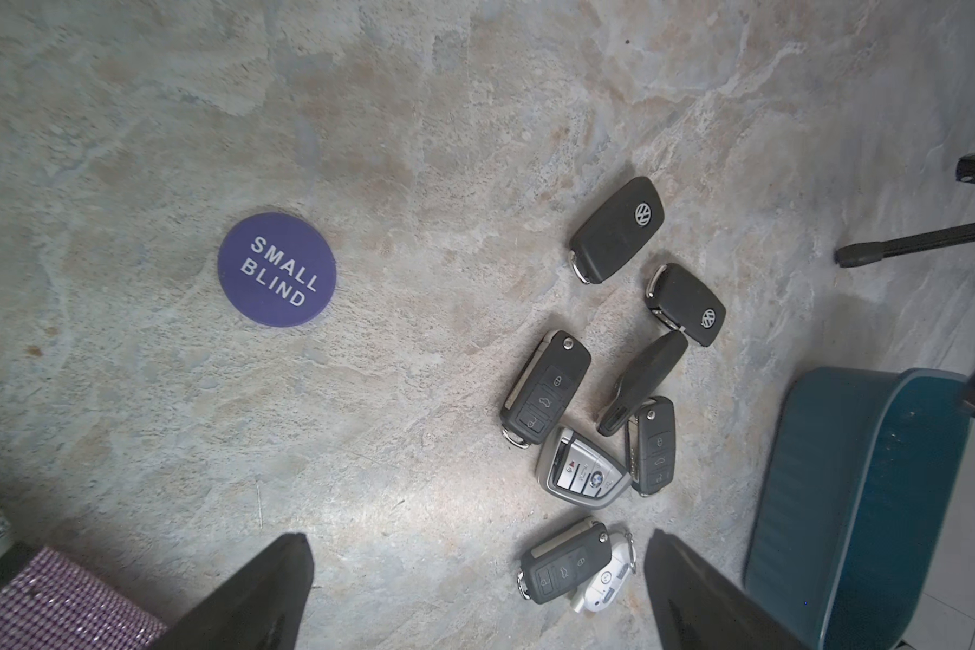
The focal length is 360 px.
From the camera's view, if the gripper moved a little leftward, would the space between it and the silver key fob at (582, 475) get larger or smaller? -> larger
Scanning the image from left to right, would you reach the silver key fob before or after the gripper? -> after
